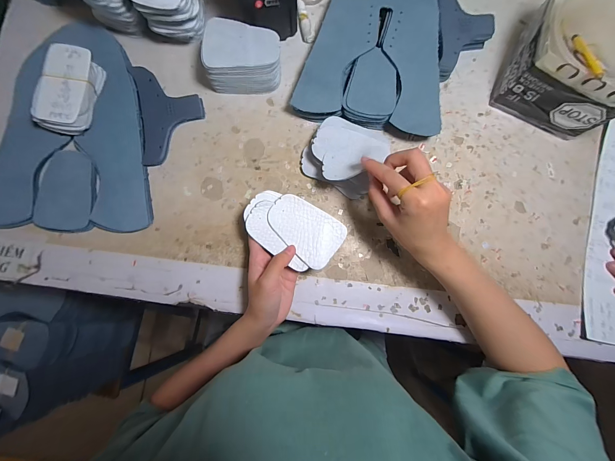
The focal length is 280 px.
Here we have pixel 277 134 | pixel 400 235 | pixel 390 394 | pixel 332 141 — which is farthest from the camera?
pixel 277 134

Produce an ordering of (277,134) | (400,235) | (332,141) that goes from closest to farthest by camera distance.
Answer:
(400,235)
(332,141)
(277,134)

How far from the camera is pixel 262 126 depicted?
403 mm

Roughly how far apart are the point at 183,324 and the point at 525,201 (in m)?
1.237

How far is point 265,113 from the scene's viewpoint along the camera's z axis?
1.329ft

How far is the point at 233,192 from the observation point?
0.392 m

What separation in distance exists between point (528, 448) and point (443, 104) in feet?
1.339

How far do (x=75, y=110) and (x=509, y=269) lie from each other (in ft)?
1.992

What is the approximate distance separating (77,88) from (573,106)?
62.3 cm

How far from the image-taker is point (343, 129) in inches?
14.53

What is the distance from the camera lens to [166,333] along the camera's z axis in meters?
1.207

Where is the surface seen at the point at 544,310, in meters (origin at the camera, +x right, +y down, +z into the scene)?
(0.318, 0.107, 0.379)

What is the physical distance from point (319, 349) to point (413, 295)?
0.474 ft

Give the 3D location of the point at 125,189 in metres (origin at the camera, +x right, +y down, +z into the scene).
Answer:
(-0.246, -0.055, 0.382)

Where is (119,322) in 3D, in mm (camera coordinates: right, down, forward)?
(-428, 209, 644)

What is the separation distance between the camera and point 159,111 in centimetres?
39.5

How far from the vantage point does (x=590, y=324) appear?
0.368 meters

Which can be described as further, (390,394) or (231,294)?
(231,294)

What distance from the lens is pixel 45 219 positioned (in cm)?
37.5

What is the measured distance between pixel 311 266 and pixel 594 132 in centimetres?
45.2

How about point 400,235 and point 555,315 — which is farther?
point 555,315

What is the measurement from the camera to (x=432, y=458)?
0.701ft

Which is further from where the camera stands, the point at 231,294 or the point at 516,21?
the point at 516,21
